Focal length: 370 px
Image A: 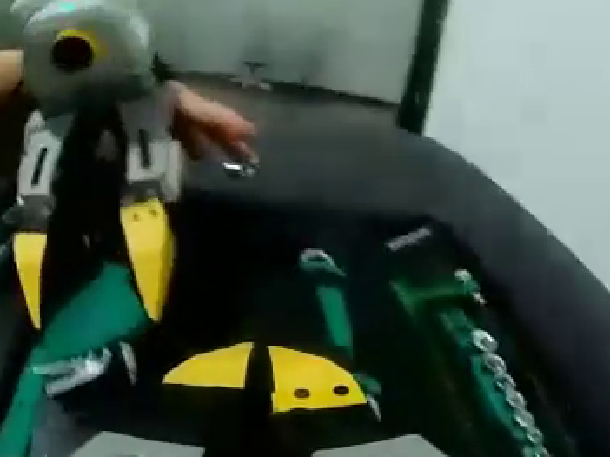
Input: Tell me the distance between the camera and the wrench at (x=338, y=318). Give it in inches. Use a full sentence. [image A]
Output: The estimated depth of the wrench at (x=338, y=318) from the camera is 7.6 in.
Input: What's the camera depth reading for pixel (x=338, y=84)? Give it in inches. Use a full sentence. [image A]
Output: Pixel (x=338, y=84) appears at a camera distance of 30.1 in.
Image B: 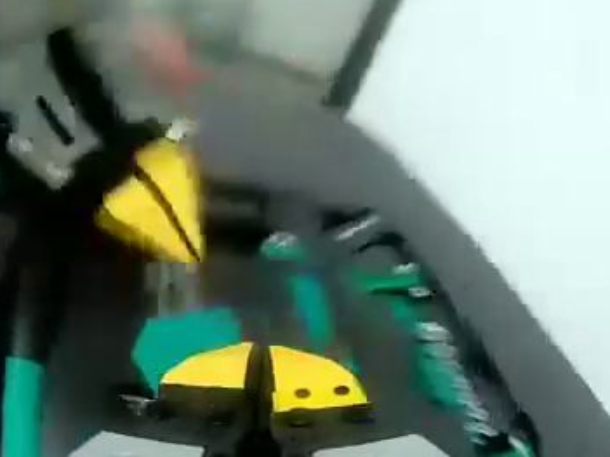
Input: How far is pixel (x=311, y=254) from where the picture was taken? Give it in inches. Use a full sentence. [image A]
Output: The depth of pixel (x=311, y=254) is 9.4 in.
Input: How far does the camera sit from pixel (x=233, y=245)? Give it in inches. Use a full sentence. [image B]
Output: From where the picture was taken, pixel (x=233, y=245) is about 8.4 in away.
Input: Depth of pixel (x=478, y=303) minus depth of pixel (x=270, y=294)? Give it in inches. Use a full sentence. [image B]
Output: Compared with pixel (x=270, y=294), pixel (x=478, y=303) is farther from the lens by 4.6 in.
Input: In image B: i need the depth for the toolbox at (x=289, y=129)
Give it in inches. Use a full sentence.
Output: From the lens, the toolbox at (x=289, y=129) is about 19.3 in away.
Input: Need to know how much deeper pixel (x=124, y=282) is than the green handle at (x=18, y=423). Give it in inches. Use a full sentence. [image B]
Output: The camera's distance to pixel (x=124, y=282) is greater than its distance to the green handle at (x=18, y=423) by 2.9 in.
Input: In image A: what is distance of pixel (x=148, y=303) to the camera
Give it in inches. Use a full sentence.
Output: The picture puts pixel (x=148, y=303) at a depth of 5.9 in.
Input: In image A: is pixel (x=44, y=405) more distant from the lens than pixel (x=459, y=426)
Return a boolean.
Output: False
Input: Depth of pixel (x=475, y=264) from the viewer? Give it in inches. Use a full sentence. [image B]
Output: The distance from the camera to pixel (x=475, y=264) is 15.1 in.
